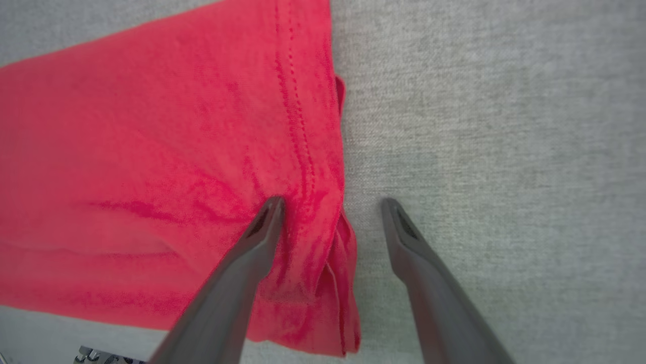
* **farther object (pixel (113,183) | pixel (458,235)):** pixel (113,183)
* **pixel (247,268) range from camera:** 2.9 in
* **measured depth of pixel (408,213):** 3.8 in
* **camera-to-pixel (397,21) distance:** 3.4 in
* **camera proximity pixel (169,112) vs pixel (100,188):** pixel (169,112)
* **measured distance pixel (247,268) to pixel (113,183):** 4.2 in
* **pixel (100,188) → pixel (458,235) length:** 7.0 in
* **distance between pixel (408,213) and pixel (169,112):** 4.4 in
